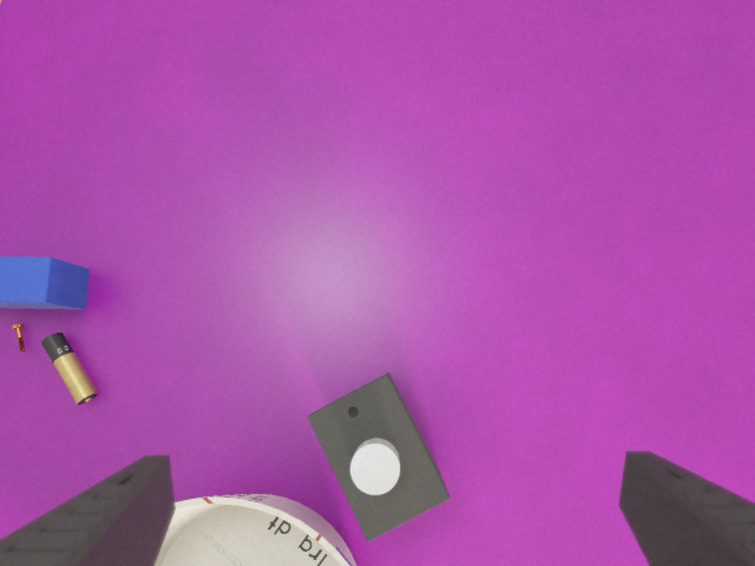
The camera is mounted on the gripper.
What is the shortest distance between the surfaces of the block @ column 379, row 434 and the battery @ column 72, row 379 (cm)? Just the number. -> 15.4
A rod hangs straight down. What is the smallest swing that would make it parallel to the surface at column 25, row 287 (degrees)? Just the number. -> 90
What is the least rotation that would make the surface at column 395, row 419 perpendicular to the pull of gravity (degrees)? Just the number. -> 0
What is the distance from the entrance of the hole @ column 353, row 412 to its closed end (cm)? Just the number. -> 0.4
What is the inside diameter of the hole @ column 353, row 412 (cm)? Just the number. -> 0.6
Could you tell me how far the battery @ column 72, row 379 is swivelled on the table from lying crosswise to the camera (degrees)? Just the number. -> 56
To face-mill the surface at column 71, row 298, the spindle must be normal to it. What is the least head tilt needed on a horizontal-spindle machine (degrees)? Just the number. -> 0
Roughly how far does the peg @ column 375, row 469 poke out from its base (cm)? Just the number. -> 2.1
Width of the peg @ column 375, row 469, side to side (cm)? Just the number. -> 2.4
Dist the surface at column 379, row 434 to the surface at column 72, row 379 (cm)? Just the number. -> 21.7
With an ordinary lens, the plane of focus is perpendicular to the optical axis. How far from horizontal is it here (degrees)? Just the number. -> 8
